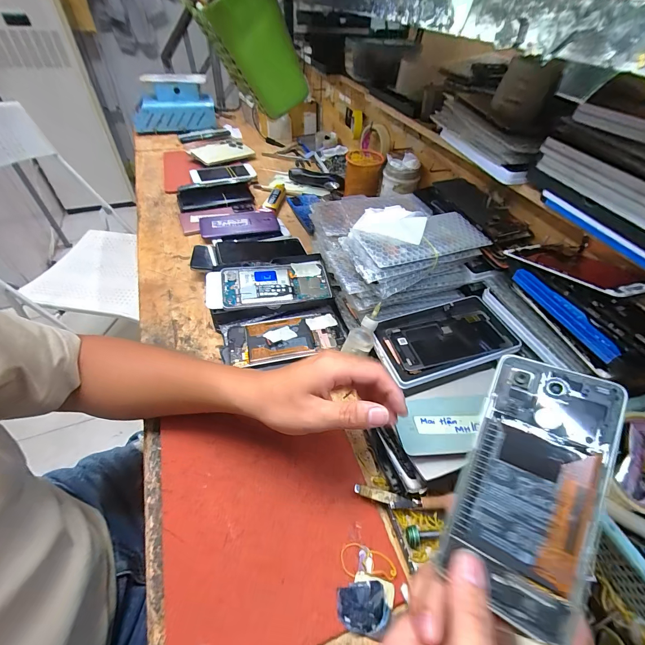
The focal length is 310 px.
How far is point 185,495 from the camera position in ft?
1.03

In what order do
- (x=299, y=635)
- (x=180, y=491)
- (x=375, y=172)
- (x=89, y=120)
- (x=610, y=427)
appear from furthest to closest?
(x=89, y=120) > (x=375, y=172) > (x=180, y=491) > (x=299, y=635) > (x=610, y=427)

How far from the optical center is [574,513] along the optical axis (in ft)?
0.62

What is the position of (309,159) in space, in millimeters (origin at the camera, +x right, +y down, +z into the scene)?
(-36, -460, 885)

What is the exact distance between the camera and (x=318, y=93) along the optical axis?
943 millimetres

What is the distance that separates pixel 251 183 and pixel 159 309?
0.43 m

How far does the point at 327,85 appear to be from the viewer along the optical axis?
0.91 metres

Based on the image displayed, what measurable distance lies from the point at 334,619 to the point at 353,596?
0.072 feet

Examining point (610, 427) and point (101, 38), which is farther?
point (101, 38)

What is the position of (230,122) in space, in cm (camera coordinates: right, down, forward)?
(-30.1, -65.3, 102.3)

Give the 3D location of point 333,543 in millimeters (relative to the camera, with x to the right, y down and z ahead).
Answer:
(10, 210, 297)

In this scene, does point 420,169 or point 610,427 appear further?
point 420,169

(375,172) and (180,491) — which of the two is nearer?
(180,491)

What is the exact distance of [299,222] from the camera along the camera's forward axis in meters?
0.69

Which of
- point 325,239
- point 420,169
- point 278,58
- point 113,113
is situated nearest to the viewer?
point 278,58

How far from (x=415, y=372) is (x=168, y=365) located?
0.921 feet

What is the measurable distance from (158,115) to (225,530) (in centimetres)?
105.6

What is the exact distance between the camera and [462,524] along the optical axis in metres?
0.21

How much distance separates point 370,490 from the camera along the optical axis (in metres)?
0.32

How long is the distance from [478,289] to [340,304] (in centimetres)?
20.8

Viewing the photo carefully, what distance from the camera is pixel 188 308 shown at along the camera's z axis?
48.9 centimetres

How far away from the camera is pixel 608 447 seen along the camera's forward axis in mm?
197

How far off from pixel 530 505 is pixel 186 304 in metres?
0.48
